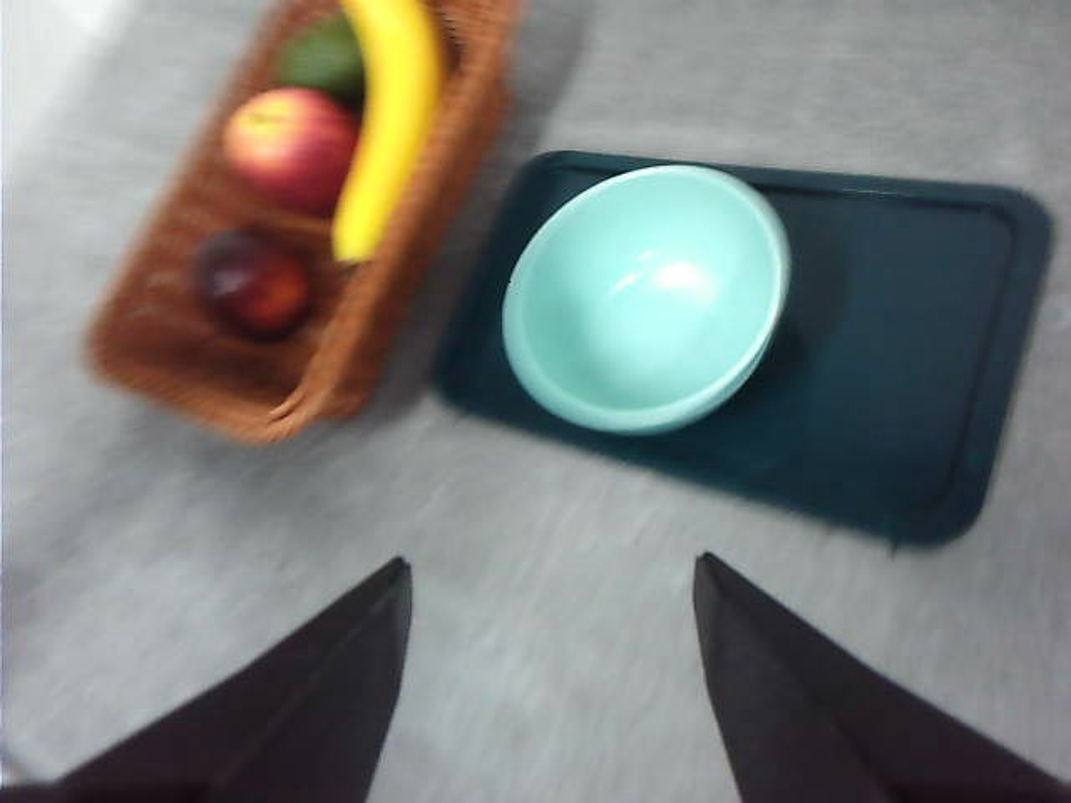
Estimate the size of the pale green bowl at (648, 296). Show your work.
True size ~ 12.6 cm
Edge pixels: (591, 429), (699, 166)
Size in the image = sqrt((699 - 591)**2 + (429 - 166)**2) = 284 px
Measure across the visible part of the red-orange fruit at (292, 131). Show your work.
True size ~ 6.7 cm
Edge pixels: (268, 198), (308, 90)
Size in the image = sqrt((308 - 268)**2 + (198 - 90)**2) = 115 px
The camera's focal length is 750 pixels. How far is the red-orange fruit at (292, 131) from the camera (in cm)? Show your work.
Distance from the camera = focal length * true size / size in the image = 750 * 6.7 / 115 = 43.7 cm
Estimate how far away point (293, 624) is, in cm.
39.2
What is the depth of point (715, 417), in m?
0.347
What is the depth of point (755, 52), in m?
0.414
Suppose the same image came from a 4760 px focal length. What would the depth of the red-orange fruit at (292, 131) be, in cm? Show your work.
Distance from the camera = focal length * true size / size in the image = 4760 * 6.7 / 115 = 277.3 cm
